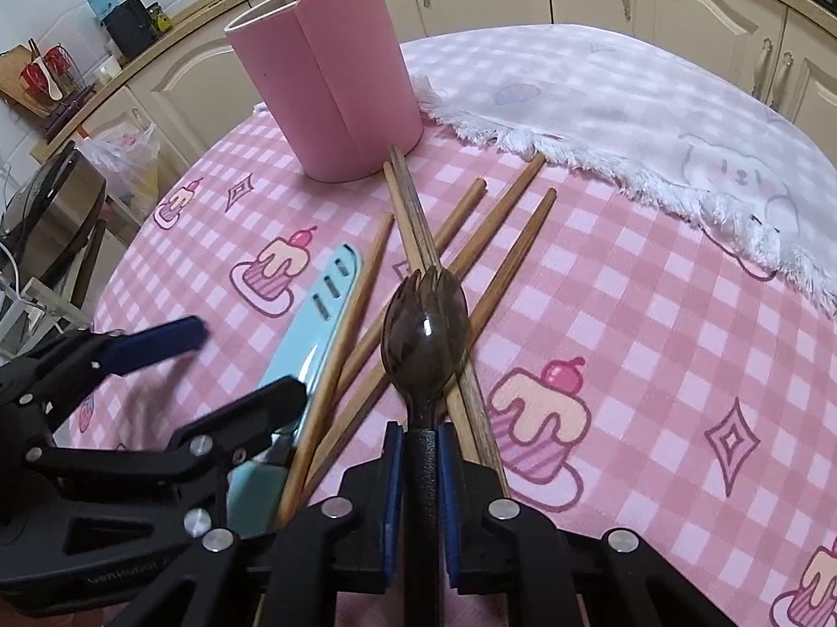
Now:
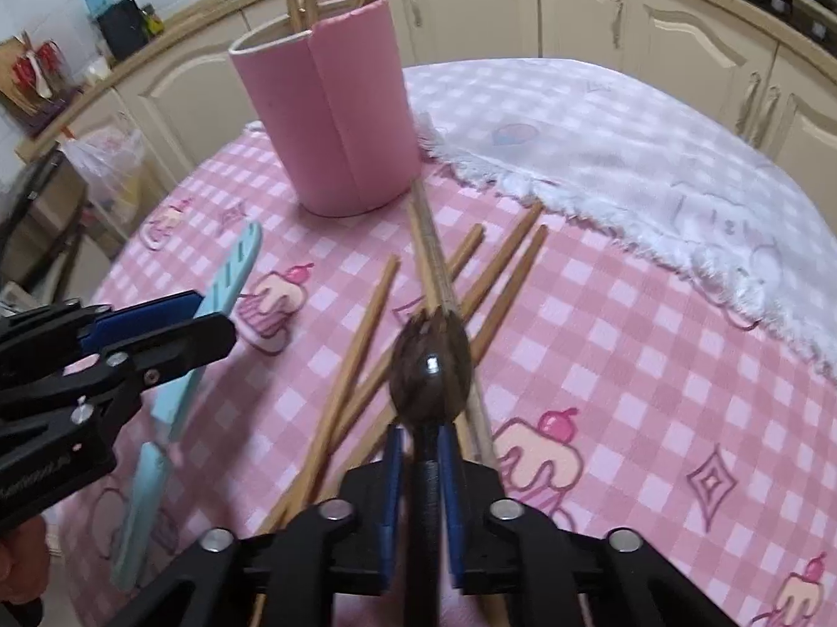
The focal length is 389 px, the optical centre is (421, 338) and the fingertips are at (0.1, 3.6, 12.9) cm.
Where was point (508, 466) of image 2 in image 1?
[510, 419]
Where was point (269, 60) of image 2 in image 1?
[261, 32]
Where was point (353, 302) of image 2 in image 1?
[354, 260]
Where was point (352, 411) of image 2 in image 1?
[352, 364]
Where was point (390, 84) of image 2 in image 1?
[384, 49]
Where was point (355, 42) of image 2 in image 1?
[342, 8]
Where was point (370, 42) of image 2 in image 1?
[359, 8]
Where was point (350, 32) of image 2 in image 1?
[337, 0]
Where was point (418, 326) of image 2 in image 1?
[411, 287]
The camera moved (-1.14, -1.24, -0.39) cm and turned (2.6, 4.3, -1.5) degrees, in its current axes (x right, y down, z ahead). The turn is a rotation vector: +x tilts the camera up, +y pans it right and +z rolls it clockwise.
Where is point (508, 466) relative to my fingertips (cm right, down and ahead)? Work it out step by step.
Match in image 1: (510, 419)
Lens distortion: small
Without the rotation = (510, 419) rotated by (-2.6, -4.3, 1.5) degrees = (478, 438)
Disparity in x = 478 − 508 = -30 px
Pixels from centre = 478 − 421 = 57 px
Depth = (focal length × move right − pixels from centre × move ahead) ÷ disparity = (389 × (-1.14) − 57 × (-0.39)) ÷ (-30) = (-443.46 − (-22.23)) ÷ (-30) = -421.23 ÷ (-30) = 14.0 cm
Right of the camera ≈ 3.3 cm
Down from the camera ≈ 4.9 cm
Offset = (right, down, depth) − fingertips = (3.3, 4.9, 14.0) − (0.1, 3.6, 12.9) = (3.2, 1.3, 1.1) cm
Between the fingers? maybe
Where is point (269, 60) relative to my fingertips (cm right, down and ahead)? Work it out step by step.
Match in image 1: (261, 32)
Lens distortion: too large to triangulate
Depth ≈ 12.2 cm
Right of the camera ≈ -6.3 cm
Down from the camera ≈ -11.6 cm
Offset = (right, down, depth) − fingertips = (-6.3, -11.6, 12.2) − (0.1, 3.6, 12.9) = (-6.4, -15.2, -0.7) cm
Between the fingers? no
